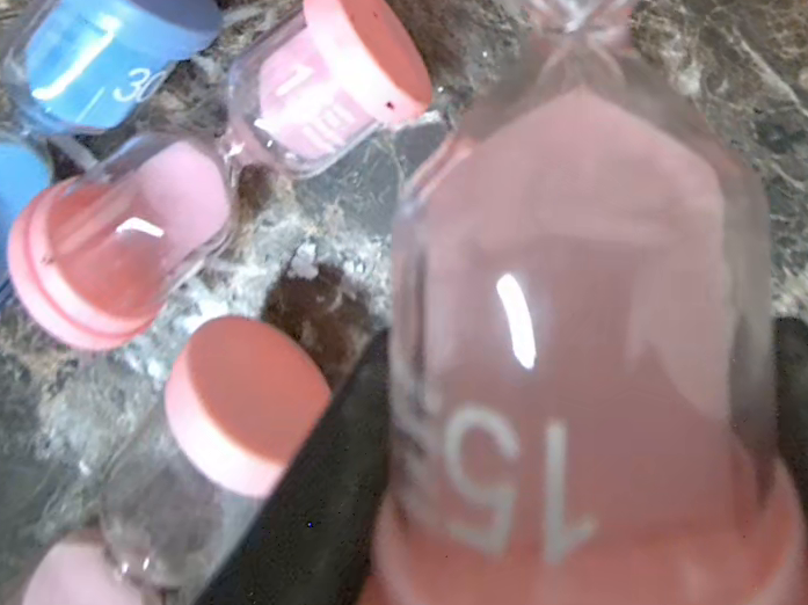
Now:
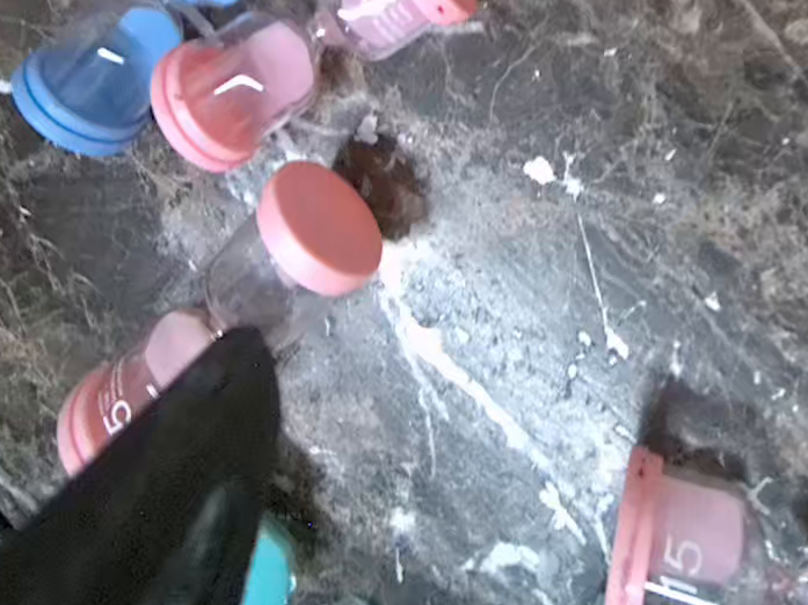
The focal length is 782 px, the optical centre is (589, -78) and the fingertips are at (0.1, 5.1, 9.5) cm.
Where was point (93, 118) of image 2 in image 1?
out of view
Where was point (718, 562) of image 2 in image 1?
out of view
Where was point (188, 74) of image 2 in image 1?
[60, 226]
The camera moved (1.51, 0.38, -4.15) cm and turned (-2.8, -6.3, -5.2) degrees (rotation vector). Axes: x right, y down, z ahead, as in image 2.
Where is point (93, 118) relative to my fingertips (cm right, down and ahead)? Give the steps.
In image 1: out of view, so can't triangulate
Depth ≈ 25.6 cm
Right of the camera ≈ -16.3 cm
Down from the camera ≈ 6.0 cm
Offset = (right, down, depth) - fingertips = (-16.3, 6.0, 25.6) - (0.1, 5.1, 9.5) = (-16.4, 0.9, 16.1) cm
Between the fingers? no
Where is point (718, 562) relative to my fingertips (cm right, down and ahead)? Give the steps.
In image 1: out of view, so can't triangulate
Depth ≈ 21.5 cm
Right of the camera ≈ 3.5 cm
Down from the camera ≈ 16.5 cm
Offset = (right, down, depth) - fingertips = (3.5, 16.5, 21.5) - (0.1, 5.1, 9.5) = (3.4, 11.4, 12.0) cm
Between the fingers? no
